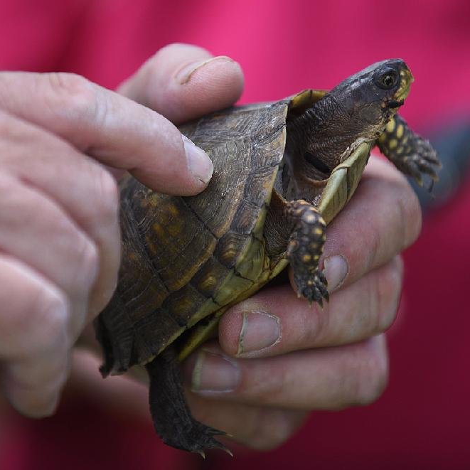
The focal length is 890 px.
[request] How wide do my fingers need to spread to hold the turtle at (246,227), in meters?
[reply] 0.077
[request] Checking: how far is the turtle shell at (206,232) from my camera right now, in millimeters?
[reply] 293
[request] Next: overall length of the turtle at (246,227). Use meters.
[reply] 0.148
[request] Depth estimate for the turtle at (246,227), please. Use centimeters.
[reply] 28.5
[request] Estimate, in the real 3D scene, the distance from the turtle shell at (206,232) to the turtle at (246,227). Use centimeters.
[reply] 1.5
